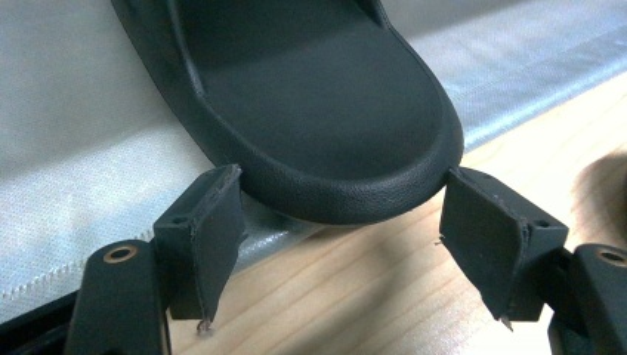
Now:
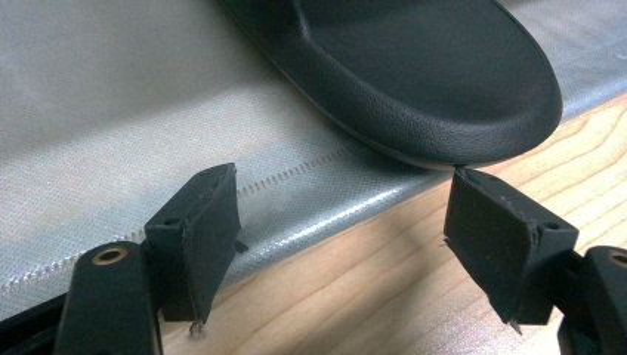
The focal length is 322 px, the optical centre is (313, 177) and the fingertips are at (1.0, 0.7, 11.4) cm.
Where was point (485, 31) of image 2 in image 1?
[383, 68]
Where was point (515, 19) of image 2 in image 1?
[413, 51]
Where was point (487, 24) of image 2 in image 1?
[383, 60]
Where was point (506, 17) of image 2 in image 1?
[404, 49]
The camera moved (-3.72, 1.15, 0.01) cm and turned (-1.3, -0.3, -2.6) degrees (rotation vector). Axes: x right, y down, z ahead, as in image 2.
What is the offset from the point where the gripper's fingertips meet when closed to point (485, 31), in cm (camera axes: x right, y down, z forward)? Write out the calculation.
In image 1: (383, 68)
Lens distortion: small
Corrected for the turn = (383, 68) rotated by (1.3, 0.3, 2.6) degrees = (390, 63)
Shift in x = 390 - 485 = -95 px
Pixels from centre = 390 - 313 = 77 px
Depth = (focal length * move right - pixels from centre * move ahead) / shift = (322 * (-3.72) - 77 * 0.01) / (-95) = (-1197.84 - 0.77) / (-95) = -1198.61 / (-95) = 12.6 cm
Right of the camera = (x - centre x) * depth / focal length = (485 - 313) * 12.6 / 322 = 6.7 cm
Down from the camera = (y - centre y) * depth / focal length = (31 - 177) * 12.6 / 322 = -5.7 cm
From the fingertips = (right, down, depth) - fingertips = (6.7, -5.7, 12.6) - (1.0, 0.7, 11.4) = (5.7, -6.4, 1.2) cm
If I closed now, would that point be between the fingertips? no
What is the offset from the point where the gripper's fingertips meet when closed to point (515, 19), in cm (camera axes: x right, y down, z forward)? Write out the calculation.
In image 1: (413, 51)
Lens distortion: small
Corrected for the turn = (413, 51) rotated by (1.3, 0.3, 2.6) degrees = (422, 47)
Shift in x = 422 - 515 = -93 px
Pixels from centre = 422 - 313 = 109 px
Depth = (focal length * move right - pixels from centre * move ahead) / shift = (322 * (-3.72) - 109 * 0.01) / (-93) = (-1197.84 - 1.09) / (-93) = -1198.93 / (-93) = 12.9 cm
Right of the camera = (x - centre x) * depth / focal length = (515 - 313) * 12.9 / 322 = 8.1 cm
Down from the camera = (y - centre y) * depth / focal length = (19 - 177) * 12.9 / 322 = -6.3 cm
From the fingertips = (right, down, depth) - fingertips = (8.1, -6.3, 12.9) - (1.0, 0.7, 11.4) = (7.1, -7.0, 1.5) cm
If I closed now, would that point be between the fingertips? no
